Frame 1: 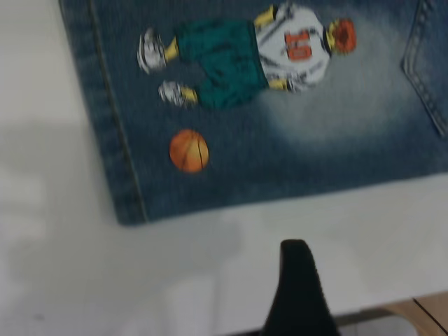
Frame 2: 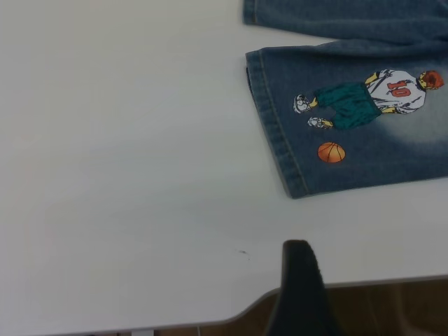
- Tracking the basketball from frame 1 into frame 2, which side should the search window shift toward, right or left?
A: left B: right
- B
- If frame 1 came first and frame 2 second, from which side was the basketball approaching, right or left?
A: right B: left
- B
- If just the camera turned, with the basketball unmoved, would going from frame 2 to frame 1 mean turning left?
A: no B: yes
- A
